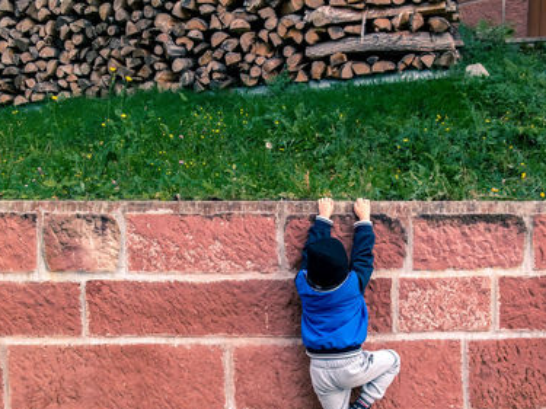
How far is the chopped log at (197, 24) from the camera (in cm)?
511.7
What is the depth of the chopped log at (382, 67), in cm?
474.6
